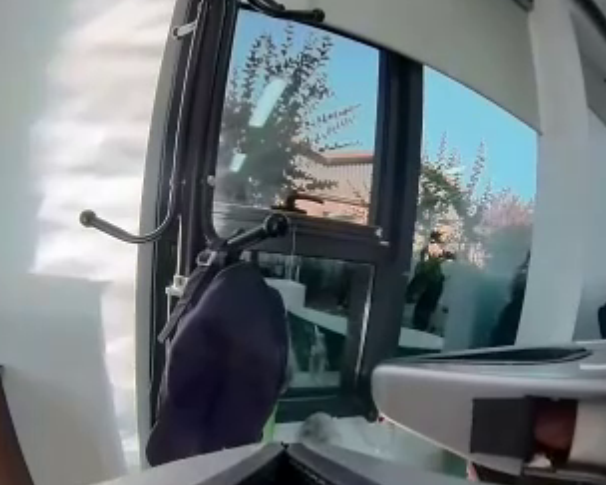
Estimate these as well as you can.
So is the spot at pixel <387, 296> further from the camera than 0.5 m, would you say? Yes
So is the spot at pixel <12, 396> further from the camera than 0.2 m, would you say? Yes
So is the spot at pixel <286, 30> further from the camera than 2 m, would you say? No
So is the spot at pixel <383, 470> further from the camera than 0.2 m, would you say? No
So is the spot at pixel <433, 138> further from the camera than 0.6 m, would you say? Yes
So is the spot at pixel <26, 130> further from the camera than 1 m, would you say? No
